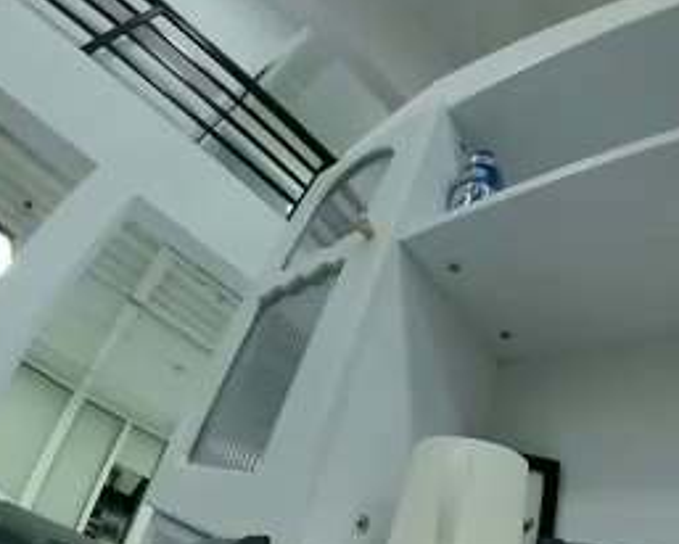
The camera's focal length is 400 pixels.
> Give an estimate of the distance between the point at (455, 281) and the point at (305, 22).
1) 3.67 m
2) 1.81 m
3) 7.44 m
1
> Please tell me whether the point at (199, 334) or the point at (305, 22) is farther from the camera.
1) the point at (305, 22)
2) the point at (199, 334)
1
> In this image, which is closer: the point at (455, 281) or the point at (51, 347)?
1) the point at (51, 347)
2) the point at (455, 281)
2
